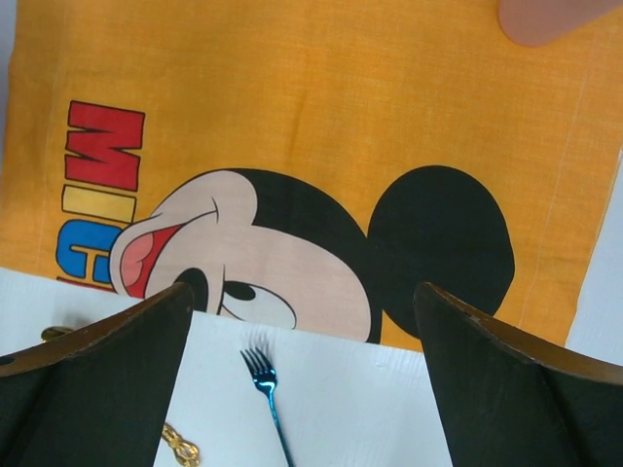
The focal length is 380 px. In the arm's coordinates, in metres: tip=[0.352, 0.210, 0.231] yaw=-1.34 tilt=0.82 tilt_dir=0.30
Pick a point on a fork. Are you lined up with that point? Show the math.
Fork: at (265, 381)
Where the gripper would land if lowered vertically: (321, 246)
Gap right in the image ≈ -0.055 m
Gap up in the image ≈ -0.138 m
Image right, in the arm's axes = (cos(yaw), sin(yaw)) = (cos(-1.34), sin(-1.34)) = (0.229, -0.973)
Image up, in the arm's axes = (-sin(yaw), cos(yaw)) = (0.973, 0.229)
Move = gap right · image right + gap up · image up = -0.055 · (0.229, -0.973) + (-0.138) · (0.973, 0.229) = (-0.147, 0.022) m
Target = tip + move = (0.352, 0.210) + (-0.147, 0.022) = (0.205, 0.232) m
Distance to move = √((-0.147)² + 0.022²) = 0.149 m
Lined up (within 0.02 m)? 0.149 ≥ 0.02, so no
